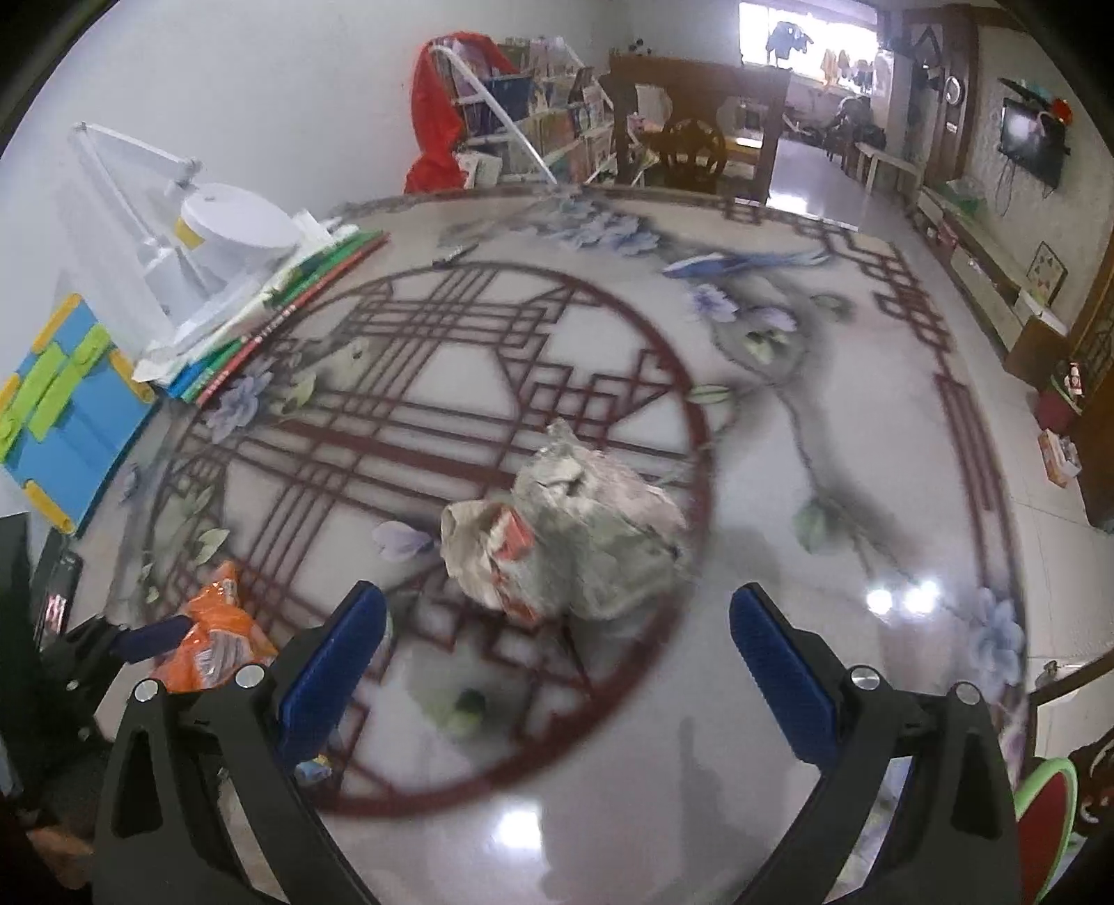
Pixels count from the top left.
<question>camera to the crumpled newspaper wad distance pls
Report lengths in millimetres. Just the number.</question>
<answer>136</answer>
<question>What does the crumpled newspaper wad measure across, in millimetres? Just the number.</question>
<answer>78</answer>
